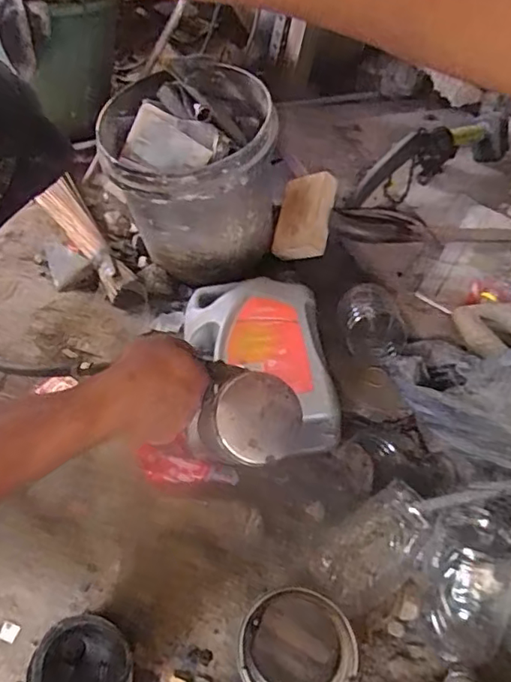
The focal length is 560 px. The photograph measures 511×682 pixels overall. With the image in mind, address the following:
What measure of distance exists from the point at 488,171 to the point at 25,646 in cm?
107.7

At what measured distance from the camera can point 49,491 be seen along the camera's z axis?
2.238ft

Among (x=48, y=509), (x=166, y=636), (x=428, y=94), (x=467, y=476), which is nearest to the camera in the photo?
(x=166, y=636)

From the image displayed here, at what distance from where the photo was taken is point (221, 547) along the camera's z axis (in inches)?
26.83

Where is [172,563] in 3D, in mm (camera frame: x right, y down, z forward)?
(-98, 263, 661)

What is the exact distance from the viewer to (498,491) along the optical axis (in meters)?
0.668

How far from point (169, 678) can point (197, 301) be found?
0.498 m

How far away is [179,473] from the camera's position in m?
0.730

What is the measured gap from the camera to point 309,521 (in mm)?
717

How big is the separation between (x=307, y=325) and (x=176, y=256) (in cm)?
27.3

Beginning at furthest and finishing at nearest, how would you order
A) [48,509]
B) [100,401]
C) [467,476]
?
[467,476], [48,509], [100,401]

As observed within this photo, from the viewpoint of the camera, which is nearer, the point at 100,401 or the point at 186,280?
the point at 100,401

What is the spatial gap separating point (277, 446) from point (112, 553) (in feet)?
0.985

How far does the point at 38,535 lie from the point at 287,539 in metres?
0.299

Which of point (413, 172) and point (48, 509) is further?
point (413, 172)

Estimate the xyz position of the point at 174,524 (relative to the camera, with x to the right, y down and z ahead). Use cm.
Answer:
(-10.1, 22.8, 69.2)

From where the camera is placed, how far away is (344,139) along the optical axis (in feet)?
3.696

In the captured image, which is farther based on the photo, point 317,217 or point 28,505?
point 317,217

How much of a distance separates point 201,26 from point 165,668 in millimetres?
1405

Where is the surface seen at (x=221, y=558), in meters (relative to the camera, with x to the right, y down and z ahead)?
(-0.041, 0.260, 0.673)

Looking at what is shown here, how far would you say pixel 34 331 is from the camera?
2.789ft

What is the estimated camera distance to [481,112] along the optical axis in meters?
1.140

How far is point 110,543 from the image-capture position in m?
0.665
